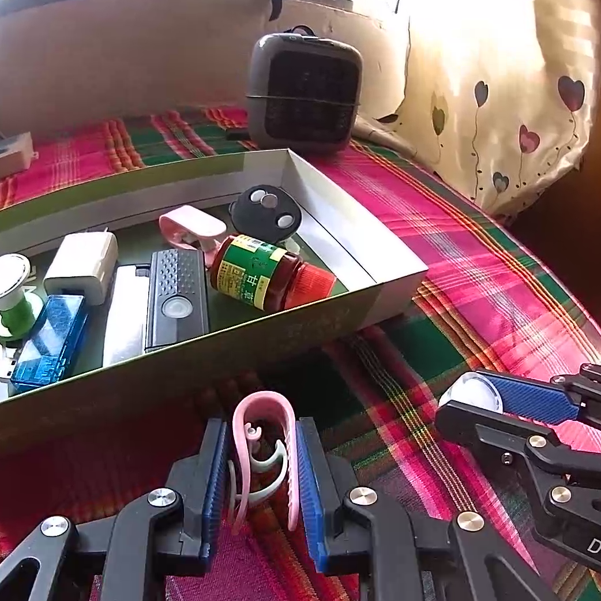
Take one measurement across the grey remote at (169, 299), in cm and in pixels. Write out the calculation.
Actual span ~ 2.5 cm
Edge pixels: (149, 299), (206, 299)
Apparent span = 206 - 149 = 57 px
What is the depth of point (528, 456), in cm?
9.1
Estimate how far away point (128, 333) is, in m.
0.15
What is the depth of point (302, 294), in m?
0.16
